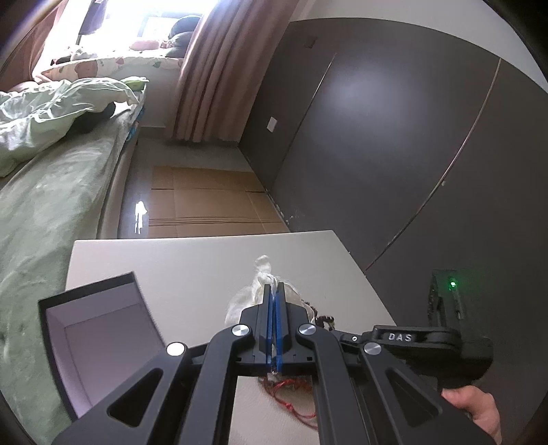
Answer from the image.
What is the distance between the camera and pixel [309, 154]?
about 0.960 meters
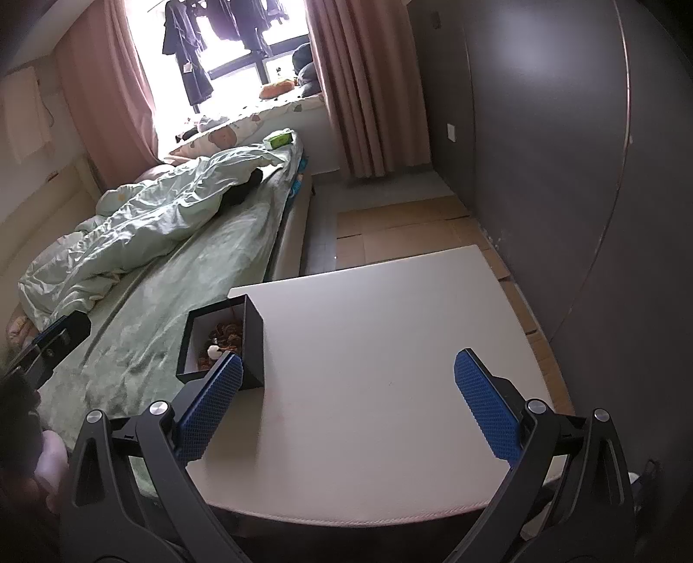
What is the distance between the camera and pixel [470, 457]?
about 0.196 meters
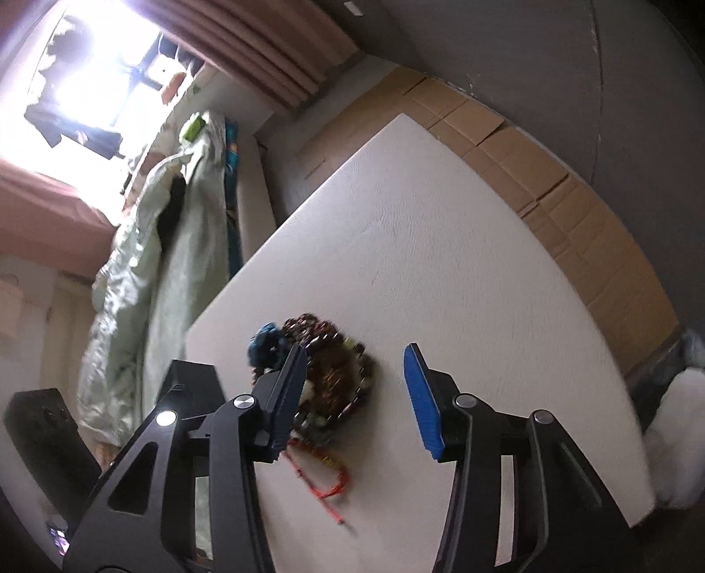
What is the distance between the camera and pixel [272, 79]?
about 1.091 meters
